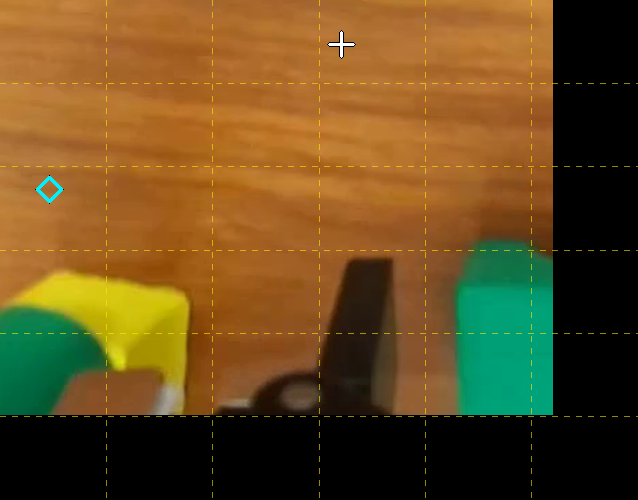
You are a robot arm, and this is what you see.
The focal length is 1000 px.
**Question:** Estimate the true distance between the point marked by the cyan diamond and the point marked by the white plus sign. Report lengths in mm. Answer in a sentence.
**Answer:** The estimated distance from the point marked by the white plus sign to the point marked by the cyan diamond is 67 mm.

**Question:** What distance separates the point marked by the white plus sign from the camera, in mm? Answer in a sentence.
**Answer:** The distance from the camera to the point marked by the white plus sign is 186 mm.

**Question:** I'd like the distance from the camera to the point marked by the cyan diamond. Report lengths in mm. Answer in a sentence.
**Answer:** The photo places the point marked by the cyan diamond at a depth of 213 mm.

